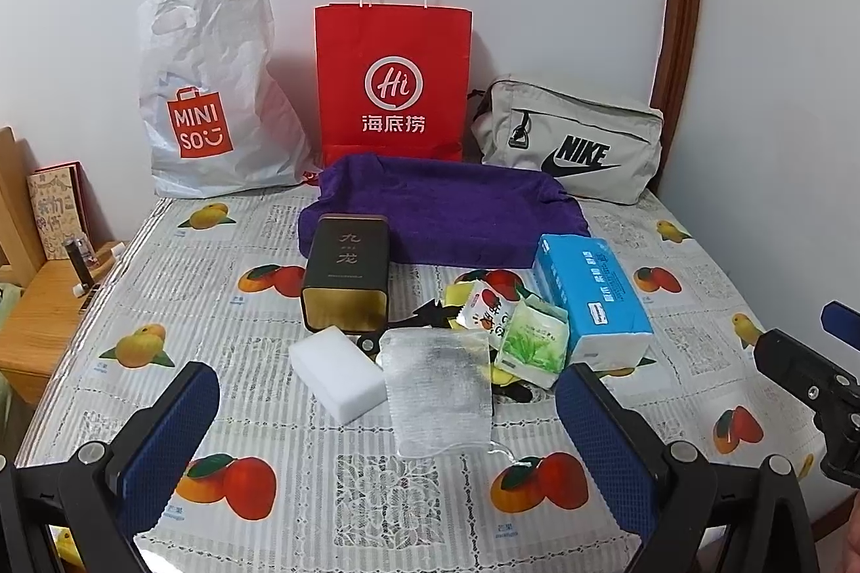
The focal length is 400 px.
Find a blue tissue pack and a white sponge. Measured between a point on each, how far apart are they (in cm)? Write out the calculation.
Blue tissue pack: at (591, 297), depth ≈ 35.4 cm
White sponge: at (338, 376), depth ≈ 31.2 cm
Offset in the image plane ≈ 24.3 cm
Depth offset = 35.4 − 31.2 = 4.2 cm
Distance = √(offset in the image plane² + depth offset²) = √(24.3² + 4.2²) = 24.7 cm
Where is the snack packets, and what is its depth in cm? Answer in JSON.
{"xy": [511, 328], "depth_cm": 32.5}
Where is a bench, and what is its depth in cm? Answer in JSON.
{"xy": [330, 504], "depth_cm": 25.2}
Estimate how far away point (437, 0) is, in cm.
59.8
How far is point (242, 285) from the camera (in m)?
0.44
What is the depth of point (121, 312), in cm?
38.7
